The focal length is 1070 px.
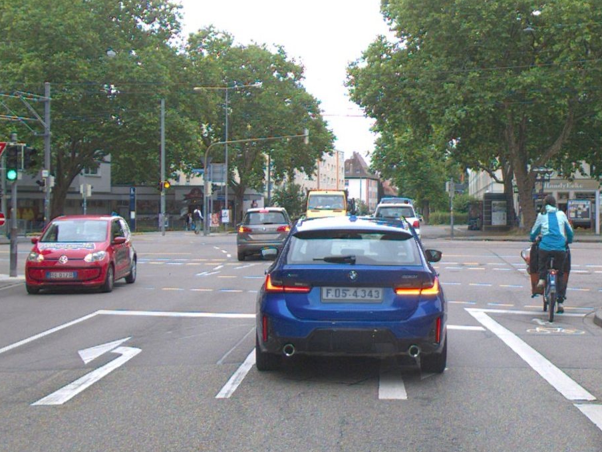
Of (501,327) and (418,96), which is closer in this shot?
(501,327)

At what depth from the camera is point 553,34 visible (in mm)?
65997

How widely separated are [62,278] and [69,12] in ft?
200

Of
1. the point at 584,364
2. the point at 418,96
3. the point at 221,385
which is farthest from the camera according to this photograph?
the point at 418,96

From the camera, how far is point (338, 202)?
171 ft

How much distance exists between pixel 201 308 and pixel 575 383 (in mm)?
9315

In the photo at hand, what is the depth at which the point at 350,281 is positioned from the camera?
9.33 meters

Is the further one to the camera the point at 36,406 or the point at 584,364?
the point at 584,364

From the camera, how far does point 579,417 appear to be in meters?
8.12

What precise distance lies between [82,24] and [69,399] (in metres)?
71.5

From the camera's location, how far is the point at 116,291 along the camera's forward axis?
71.4ft

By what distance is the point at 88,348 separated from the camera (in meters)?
12.8

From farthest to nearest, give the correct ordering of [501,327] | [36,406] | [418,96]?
[418,96], [501,327], [36,406]

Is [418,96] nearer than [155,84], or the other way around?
[418,96]

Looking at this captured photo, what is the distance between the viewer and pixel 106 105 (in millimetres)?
81084

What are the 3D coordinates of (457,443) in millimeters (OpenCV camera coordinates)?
(1061, 1402, 7219)

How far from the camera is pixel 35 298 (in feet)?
68.6

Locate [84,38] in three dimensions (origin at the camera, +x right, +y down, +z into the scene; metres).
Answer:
(-15.33, -12.69, 77.99)

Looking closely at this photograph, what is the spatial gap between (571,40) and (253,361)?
196 ft

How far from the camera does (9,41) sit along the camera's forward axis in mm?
79936

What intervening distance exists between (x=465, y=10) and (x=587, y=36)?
6.97 meters

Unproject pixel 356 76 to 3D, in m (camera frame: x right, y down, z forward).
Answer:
(3.31, -8.47, 63.83)

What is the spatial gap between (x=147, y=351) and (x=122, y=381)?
242 centimetres
